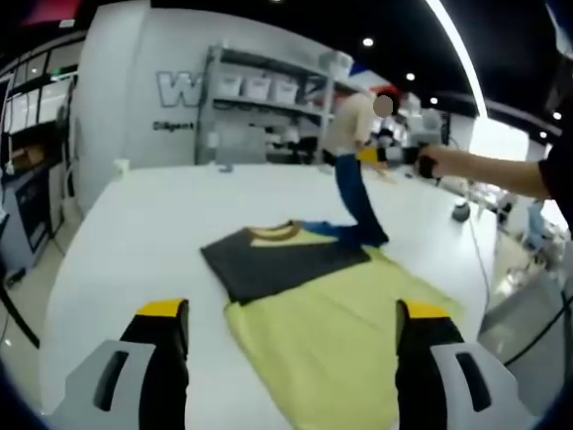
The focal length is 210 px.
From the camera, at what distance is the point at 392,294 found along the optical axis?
31.8cm

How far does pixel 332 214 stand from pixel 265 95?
6.631ft

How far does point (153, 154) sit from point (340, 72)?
2741 millimetres

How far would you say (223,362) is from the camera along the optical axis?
0.187 meters

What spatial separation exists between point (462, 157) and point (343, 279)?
325 millimetres

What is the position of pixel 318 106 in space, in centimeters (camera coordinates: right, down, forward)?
(45.0, -155.6, 272.5)

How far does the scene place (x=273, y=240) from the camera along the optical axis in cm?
44.3

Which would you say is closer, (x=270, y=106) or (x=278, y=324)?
(x=278, y=324)

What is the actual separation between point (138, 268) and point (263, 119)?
2858mm

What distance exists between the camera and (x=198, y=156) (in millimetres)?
2349

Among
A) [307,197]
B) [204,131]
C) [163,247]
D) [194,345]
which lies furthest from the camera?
[204,131]

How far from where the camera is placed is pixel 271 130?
285.0cm

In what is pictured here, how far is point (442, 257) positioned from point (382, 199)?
18.34 inches

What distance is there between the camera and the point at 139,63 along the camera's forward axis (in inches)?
59.74

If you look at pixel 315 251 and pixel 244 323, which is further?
pixel 315 251

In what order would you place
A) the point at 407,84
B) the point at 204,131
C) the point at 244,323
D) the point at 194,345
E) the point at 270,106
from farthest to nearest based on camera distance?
the point at 407,84 → the point at 270,106 → the point at 204,131 → the point at 244,323 → the point at 194,345

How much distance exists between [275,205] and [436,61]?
15.488 feet

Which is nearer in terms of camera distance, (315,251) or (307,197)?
(315,251)

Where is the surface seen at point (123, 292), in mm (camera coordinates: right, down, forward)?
(-248, 119, 232)

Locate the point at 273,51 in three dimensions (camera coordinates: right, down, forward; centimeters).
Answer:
(-20.0, -234.1, 234.9)

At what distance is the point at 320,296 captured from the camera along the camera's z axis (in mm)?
307

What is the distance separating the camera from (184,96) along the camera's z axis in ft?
6.774

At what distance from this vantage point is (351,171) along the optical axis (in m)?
0.423
